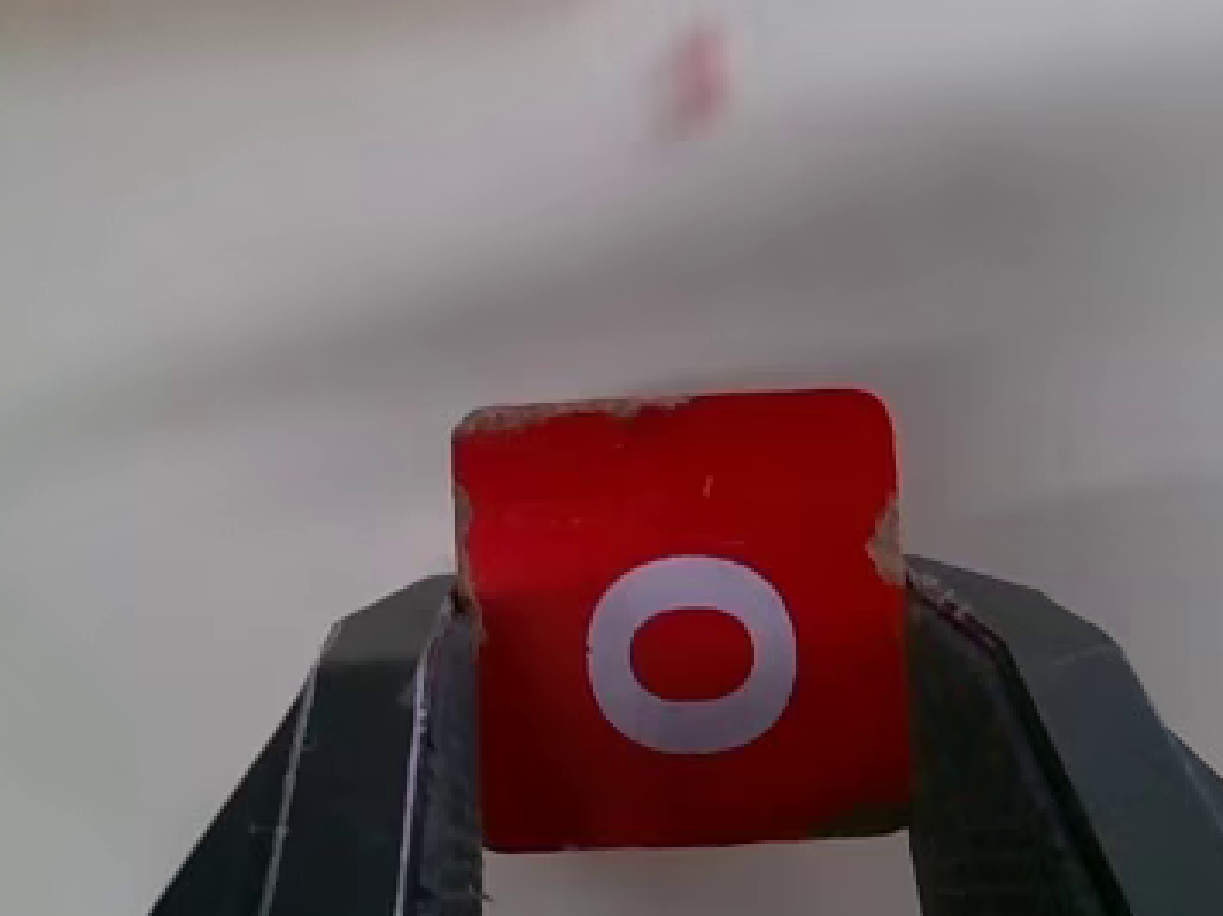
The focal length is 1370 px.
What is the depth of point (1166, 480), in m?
0.117
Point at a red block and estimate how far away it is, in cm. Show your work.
Pixel: (683, 563)
Opposite edges: (670, 399), (697, 846)
Span in the image = √((697 - 670)² + (846 - 399)²) = 448 px
Actual span ≈ 3.2 cm
Distance from the camera = focal length · actual span / span in the image = 1370 · 3.2 / 448 = 9.8 cm
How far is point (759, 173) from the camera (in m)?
0.127
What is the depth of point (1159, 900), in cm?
6.1
